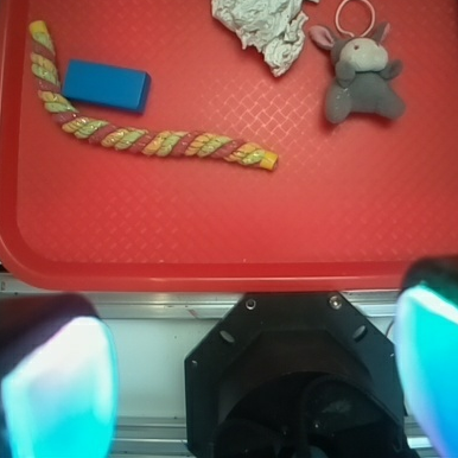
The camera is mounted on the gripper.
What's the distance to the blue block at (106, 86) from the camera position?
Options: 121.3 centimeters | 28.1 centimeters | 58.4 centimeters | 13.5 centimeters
28.1 centimeters
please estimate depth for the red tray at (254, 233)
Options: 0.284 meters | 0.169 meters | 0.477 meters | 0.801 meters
0.284 meters
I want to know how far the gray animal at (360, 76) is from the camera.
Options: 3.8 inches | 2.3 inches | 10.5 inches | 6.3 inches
10.5 inches
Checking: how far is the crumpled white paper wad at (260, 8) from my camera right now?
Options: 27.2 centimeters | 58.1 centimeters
27.2 centimeters
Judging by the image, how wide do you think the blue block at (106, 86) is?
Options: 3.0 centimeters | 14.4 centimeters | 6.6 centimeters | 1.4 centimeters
3.0 centimeters
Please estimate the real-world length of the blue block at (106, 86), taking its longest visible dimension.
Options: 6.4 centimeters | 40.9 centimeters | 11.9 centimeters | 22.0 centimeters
6.4 centimeters
